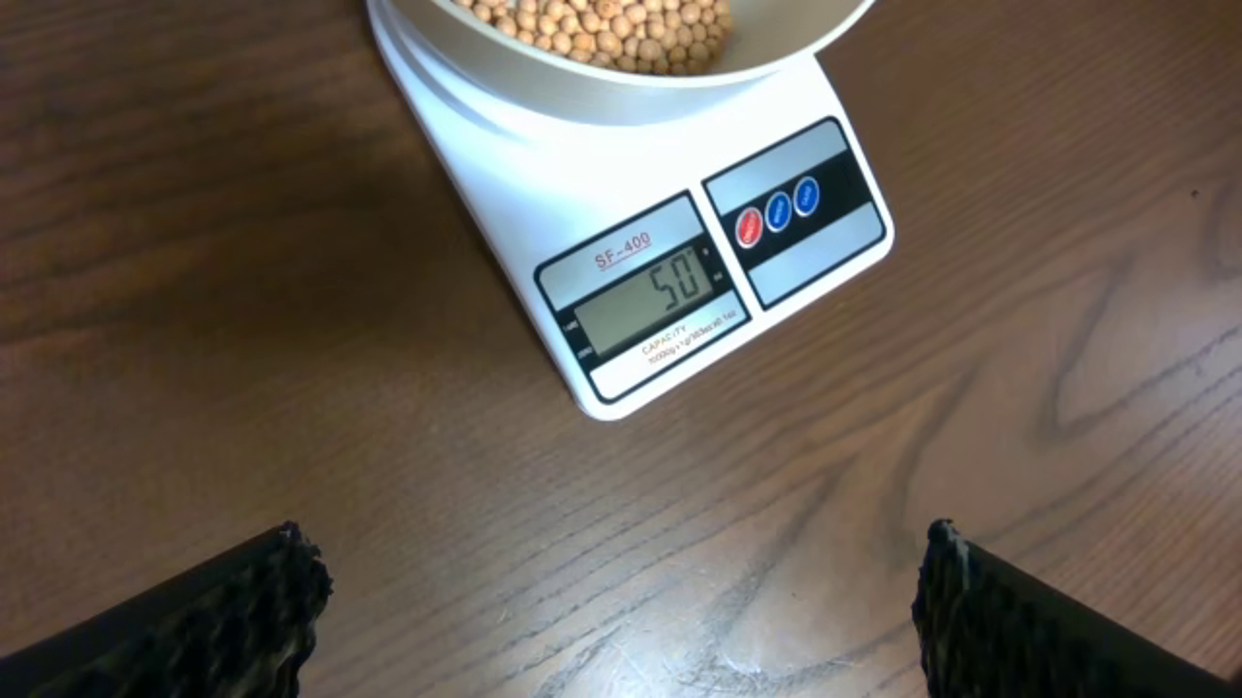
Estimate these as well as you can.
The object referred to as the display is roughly 5 centimetres long.
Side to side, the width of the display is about 2 centimetres.
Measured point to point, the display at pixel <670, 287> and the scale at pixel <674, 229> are 2 centimetres apart.
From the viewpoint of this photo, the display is 23 centimetres away.
